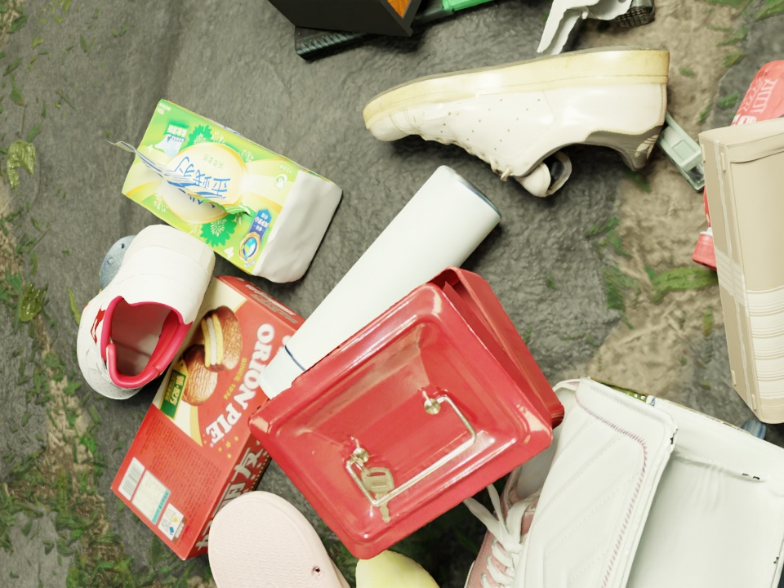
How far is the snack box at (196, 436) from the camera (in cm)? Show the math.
Opposite edges: (276, 299), (158, 536)
Real span across the line of sight ≈ 24.6 cm
Span in the image = √((276 - 158)² + (536 - 299)²) = 265 px
Focal length ≈ 750 px
Depth = focal length × real span / span in the image = 750 × 24.6 / 265 = 69.6 cm
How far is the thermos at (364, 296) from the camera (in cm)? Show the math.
Opposite edges: (463, 177), (270, 398)
Real span across the line of sight ≈ 23.6 cm
Span in the image = √((463 - 270)² + (398 - 177)²) = 293 px
Depth = focal length × real span / span in the image = 750 × 23.6 / 293 = 60.4 cm
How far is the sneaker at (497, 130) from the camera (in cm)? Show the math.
Opposite edges: (363, 122), (669, 70)
Real span across the line of sight ≈ 24.2 cm
Span in the image = √((669 - 363)² + (122 - 70)²) = 310 px
Depth = focal length × real span / span in the image = 750 × 24.2 / 310 = 58.5 cm
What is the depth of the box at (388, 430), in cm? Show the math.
Opposite edges: (296, 486), (522, 336)
Real span across the line of sight ≈ 18.0 cm
Span in the image = √((522 - 296)² + (486 - 336)²) = 271 px
Depth = focal length × real span / span in the image = 750 × 18.0 / 271 = 49.8 cm
